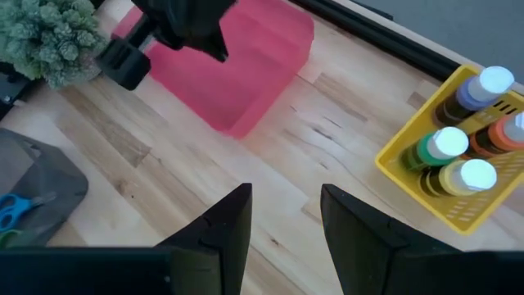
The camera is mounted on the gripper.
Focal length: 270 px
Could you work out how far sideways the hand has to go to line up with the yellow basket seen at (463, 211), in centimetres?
It's 20.6 centimetres right.
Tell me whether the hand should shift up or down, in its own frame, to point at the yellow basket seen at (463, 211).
The gripper should go down.
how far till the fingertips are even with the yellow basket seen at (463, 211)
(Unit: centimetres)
14.9 centimetres forward.
